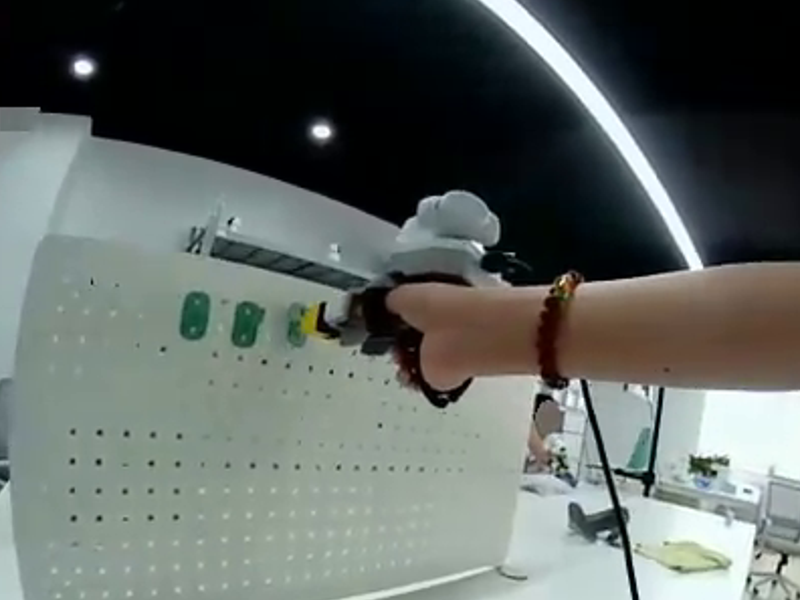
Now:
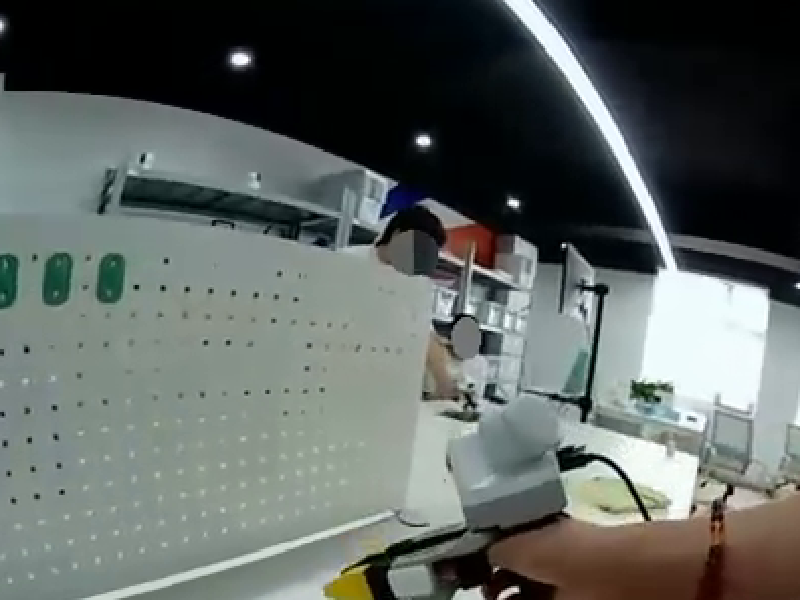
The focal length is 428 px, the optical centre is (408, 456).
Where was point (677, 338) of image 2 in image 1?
[733, 410]
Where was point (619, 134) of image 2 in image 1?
[671, 206]
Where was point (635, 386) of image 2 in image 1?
[693, 461]
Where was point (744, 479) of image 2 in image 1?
[798, 548]
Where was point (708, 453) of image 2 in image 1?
[763, 524]
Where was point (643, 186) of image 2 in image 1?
[697, 260]
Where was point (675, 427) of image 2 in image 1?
[732, 499]
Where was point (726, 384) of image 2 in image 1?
[779, 455]
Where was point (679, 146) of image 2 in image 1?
[728, 216]
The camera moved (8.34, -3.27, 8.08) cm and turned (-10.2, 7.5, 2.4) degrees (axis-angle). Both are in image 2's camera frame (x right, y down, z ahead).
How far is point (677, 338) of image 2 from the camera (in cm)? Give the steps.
Same point in image 1: (733, 410)
Lens distortion: too large to triangulate
Estimated depth ≈ 463.7 cm
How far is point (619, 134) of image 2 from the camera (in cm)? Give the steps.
Same point in image 1: (671, 206)
Lens distortion: too large to triangulate
Estimated depth ≈ 185.0 cm
